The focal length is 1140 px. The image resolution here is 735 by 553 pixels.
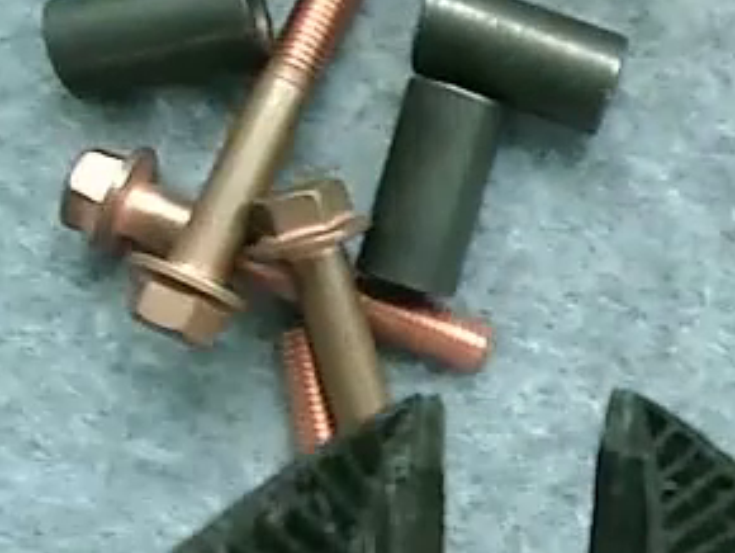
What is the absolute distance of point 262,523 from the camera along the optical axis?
10.6 centimetres

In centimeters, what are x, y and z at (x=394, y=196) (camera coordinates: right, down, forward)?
(0.4, -1.3, 19.2)

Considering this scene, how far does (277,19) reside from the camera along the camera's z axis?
0.677 feet

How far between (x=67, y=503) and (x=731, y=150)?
132mm

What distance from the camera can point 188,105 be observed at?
0.683 ft

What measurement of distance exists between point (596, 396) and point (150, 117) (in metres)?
0.093

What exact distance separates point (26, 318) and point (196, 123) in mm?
45

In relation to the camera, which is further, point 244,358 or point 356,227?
point 244,358

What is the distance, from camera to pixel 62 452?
213 mm

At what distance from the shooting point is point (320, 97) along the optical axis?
205 millimetres

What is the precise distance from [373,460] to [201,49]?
3.94 inches

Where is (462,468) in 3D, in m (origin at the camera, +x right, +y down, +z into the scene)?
(0.017, 0.034, 0.203)

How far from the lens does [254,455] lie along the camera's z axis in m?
0.209

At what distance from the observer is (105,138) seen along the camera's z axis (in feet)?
0.690

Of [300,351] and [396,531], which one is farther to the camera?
[300,351]

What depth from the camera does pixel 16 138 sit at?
8.37 inches

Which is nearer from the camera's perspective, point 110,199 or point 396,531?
point 396,531
